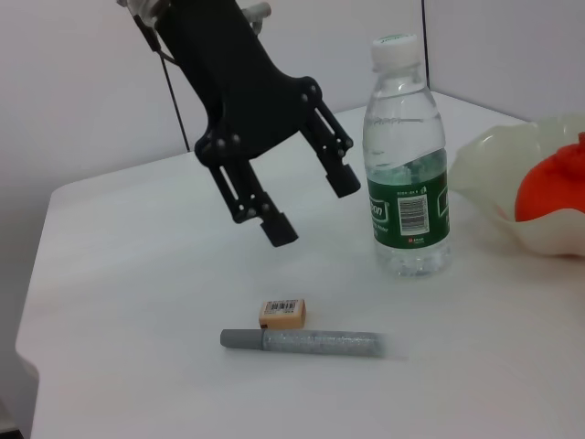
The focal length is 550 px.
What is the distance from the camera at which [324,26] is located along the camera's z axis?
82.0cm

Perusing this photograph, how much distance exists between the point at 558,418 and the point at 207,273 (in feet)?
0.989

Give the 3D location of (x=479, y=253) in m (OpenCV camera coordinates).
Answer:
(0.145, 0.027, 0.448)

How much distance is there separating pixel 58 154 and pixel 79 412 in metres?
0.510

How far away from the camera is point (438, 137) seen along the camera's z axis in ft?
1.279

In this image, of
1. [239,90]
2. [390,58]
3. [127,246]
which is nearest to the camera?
[239,90]

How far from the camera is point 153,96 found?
792 mm

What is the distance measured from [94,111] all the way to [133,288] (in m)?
0.378

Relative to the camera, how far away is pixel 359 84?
2.874 feet

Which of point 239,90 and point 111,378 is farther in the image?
point 111,378

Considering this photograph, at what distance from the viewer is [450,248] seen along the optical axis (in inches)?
18.22

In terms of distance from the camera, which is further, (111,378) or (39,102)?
(39,102)

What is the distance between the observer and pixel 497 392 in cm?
31.7

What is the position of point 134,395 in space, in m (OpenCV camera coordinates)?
(-0.108, 0.115, 0.368)

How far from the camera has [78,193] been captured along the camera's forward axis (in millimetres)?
744

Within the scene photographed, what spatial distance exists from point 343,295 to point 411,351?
83 millimetres

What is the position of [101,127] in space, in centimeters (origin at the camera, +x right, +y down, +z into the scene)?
(-27.7, -13.1, 78.6)

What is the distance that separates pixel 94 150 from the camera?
31.31 inches

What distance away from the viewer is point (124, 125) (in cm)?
79.6

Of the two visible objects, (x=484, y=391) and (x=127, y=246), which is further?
(x=127, y=246)

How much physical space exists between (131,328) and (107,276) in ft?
0.335

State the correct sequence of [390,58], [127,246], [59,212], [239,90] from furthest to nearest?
[59,212] > [127,246] > [390,58] > [239,90]

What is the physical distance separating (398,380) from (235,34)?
0.225m
